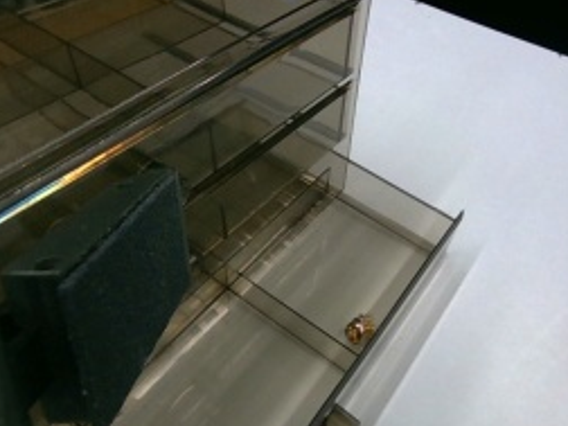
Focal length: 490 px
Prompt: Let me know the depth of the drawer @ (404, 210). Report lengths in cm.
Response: Roughly 21.9 centimeters.

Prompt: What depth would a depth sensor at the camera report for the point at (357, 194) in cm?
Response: Roughly 23.3 centimeters.

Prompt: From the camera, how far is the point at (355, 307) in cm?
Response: Roughly 20.8 centimeters.

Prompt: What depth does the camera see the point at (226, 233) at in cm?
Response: Roughly 18.5 centimeters.

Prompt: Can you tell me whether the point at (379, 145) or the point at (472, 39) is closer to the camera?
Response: The point at (379, 145).

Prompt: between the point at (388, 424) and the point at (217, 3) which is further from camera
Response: The point at (217, 3).

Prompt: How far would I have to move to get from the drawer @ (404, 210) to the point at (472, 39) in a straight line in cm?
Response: Roughly 21.4 centimeters.

